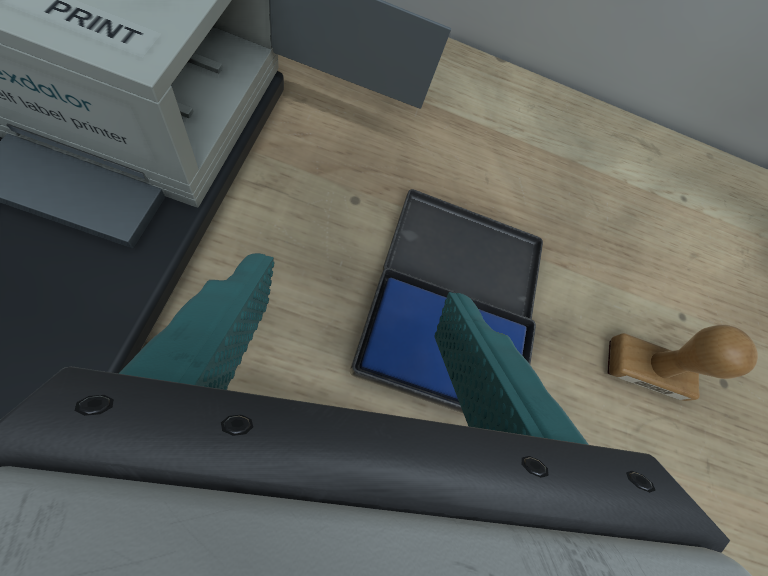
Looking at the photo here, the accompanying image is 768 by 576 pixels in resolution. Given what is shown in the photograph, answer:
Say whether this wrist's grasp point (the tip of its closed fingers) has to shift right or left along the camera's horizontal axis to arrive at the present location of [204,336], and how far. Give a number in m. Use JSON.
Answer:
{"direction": "left", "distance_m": 0.034}

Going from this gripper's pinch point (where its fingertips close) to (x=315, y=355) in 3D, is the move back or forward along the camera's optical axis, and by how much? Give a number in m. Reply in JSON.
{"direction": "forward", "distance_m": 0.073}

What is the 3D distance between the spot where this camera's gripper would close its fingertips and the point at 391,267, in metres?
0.105

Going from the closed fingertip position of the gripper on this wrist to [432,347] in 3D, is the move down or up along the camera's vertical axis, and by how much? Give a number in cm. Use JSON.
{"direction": "down", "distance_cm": 3.2}

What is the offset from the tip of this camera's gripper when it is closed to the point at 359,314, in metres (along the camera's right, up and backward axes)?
(-0.005, -0.013, -0.088)

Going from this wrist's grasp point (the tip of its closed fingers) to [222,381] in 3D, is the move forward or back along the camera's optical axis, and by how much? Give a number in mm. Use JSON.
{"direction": "back", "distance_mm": 71}

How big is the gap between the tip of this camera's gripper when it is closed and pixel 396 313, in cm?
8.2

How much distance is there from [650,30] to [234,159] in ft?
1.150

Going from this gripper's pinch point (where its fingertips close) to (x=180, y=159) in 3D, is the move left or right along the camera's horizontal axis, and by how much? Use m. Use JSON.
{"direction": "left", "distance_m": 0.092}

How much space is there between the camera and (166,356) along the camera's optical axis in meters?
0.093

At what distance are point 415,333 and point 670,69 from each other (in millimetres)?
337

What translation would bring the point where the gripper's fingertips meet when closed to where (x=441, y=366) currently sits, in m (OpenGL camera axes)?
(0.047, -0.044, -0.072)

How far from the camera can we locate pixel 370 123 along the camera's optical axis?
0.333 m

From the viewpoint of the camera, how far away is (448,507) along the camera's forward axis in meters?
0.059

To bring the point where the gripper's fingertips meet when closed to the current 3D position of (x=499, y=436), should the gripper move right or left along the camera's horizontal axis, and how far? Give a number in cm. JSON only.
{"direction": "right", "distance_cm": 3.3}

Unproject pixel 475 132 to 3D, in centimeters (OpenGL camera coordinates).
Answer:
(7.8, 13.3, -35.3)

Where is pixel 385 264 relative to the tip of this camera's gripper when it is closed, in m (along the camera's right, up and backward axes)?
(0.012, 0.021, -0.095)

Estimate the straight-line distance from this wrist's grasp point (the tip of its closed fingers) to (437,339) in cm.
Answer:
4.1

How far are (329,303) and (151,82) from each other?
0.496 feet

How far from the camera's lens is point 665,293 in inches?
13.12
